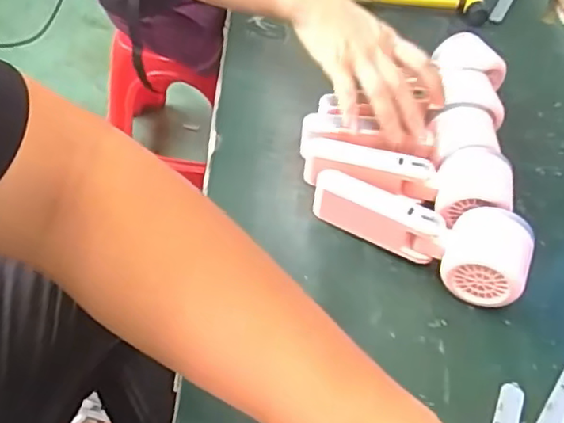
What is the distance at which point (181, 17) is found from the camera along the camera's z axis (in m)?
1.001

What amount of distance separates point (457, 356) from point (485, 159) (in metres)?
0.161

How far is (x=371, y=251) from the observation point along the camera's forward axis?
496 mm

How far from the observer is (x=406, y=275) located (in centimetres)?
48.7

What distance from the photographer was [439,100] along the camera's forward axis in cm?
54.4

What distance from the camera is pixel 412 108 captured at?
1.712ft

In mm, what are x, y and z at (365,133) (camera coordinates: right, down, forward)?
(71, -67, 527)

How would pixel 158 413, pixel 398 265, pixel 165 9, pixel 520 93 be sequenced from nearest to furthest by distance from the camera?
pixel 398 265 < pixel 158 413 < pixel 520 93 < pixel 165 9

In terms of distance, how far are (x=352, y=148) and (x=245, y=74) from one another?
0.192 m

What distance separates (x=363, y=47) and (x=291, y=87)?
140mm

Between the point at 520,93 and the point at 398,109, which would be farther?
the point at 520,93

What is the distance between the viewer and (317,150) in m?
0.515

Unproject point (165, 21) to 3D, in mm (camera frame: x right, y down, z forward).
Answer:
(-195, -317, 1008)

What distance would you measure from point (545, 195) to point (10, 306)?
0.484 meters

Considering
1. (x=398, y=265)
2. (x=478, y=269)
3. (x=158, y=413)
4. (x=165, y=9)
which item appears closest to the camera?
(x=478, y=269)

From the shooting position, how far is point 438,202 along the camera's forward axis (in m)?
0.506

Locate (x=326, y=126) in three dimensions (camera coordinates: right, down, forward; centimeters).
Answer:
(3.8, -7.4, 53.0)

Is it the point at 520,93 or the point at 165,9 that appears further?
the point at 165,9

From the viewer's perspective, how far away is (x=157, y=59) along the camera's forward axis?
3.977ft

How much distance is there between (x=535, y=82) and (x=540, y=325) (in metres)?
0.318

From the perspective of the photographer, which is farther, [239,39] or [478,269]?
[239,39]

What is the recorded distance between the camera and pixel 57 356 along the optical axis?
1.752 ft

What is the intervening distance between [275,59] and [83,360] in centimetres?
37.3
